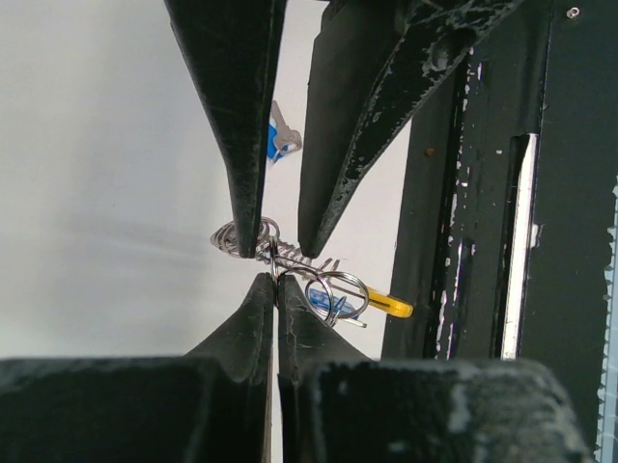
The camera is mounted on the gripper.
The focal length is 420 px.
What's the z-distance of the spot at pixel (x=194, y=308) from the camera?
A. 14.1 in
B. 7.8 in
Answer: A
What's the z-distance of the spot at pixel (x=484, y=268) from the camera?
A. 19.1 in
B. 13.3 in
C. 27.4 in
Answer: B
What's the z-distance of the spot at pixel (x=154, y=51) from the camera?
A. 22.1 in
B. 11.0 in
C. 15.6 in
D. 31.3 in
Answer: C
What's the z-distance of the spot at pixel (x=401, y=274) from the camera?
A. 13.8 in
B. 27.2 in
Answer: A
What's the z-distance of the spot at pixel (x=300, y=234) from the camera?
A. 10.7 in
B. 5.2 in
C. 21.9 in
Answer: B
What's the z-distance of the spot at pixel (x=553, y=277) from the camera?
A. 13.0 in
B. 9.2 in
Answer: A
